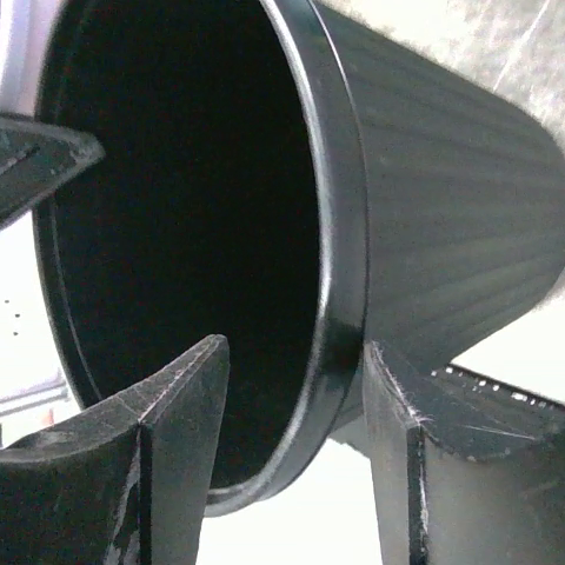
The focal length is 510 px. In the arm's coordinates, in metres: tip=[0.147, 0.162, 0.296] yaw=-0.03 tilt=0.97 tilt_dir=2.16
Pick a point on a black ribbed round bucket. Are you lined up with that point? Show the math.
Black ribbed round bucket: pixel (325, 203)
Spot straight below the gripper: (509, 282)
Offset right in the picture: about 0.009 m (measured in the arm's xy plane; from this camera angle, the point appears left of the landing spot)
Offset up in the picture: about 0.041 m
Picture right, in the arm's axes = (cos(yaw), sin(yaw)) = (cos(-0.03), sin(-0.03)) = (1.000, -0.030)
Picture up, in the arm's axes = (-sin(yaw), cos(yaw)) = (0.030, 1.000)
Move = offset right * picture right + offset up * picture up = 0.009 * (1.000, -0.030) + 0.041 * (0.030, 1.000) = (0.010, 0.041) m
Target = tip + move = (0.147, 0.162) + (0.010, 0.041) = (0.157, 0.203) m
Distance to move = sqrt(0.010^2 + 0.041^2) = 0.042 m
Lined up (within 0.02 m)? 0.042 >= 0.02, so no
